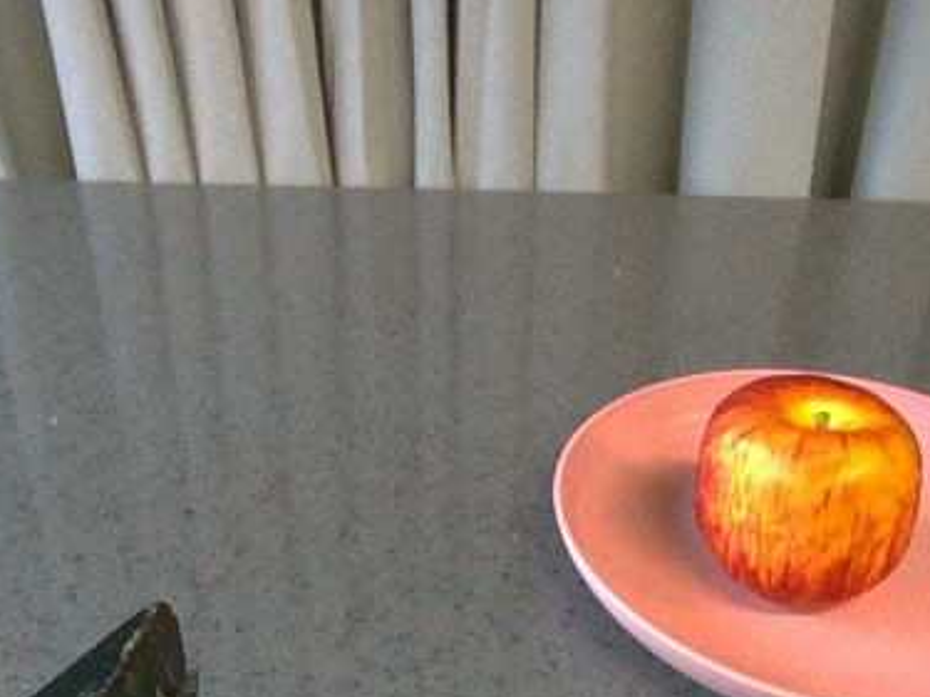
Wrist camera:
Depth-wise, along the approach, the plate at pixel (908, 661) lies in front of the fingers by 15 centimetres.
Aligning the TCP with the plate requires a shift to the right.
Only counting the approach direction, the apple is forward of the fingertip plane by 17 centimetres.
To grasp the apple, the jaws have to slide right.
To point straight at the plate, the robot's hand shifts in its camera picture down.
